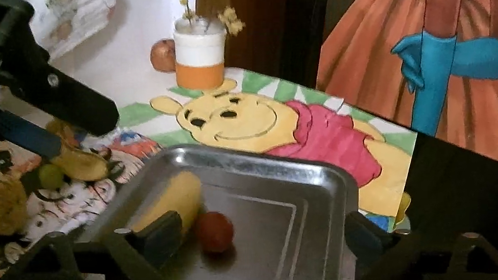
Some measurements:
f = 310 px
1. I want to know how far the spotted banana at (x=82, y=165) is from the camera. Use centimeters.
Relative to the camera, the spotted banana at (x=82, y=165) sits at a depth of 25.8 cm.
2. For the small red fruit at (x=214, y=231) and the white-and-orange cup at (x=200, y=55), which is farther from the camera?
Out of the small red fruit at (x=214, y=231) and the white-and-orange cup at (x=200, y=55), the one further from the camera is the white-and-orange cup.
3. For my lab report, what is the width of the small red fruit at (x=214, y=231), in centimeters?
The physical width of the small red fruit at (x=214, y=231) comes out to 2.8 cm.
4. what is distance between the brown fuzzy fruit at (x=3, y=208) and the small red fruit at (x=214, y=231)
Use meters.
In the real scene, the brown fuzzy fruit at (x=3, y=208) and the small red fruit at (x=214, y=231) are separated by 0.174 m, point to point.
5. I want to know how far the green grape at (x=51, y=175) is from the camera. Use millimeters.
From where the picture was taken, the green grape at (x=51, y=175) is about 248 mm away.
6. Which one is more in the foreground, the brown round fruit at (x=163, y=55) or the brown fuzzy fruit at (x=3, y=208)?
Of the brown round fruit at (x=163, y=55) and the brown fuzzy fruit at (x=3, y=208), the lower depth value goes to the brown fuzzy fruit.
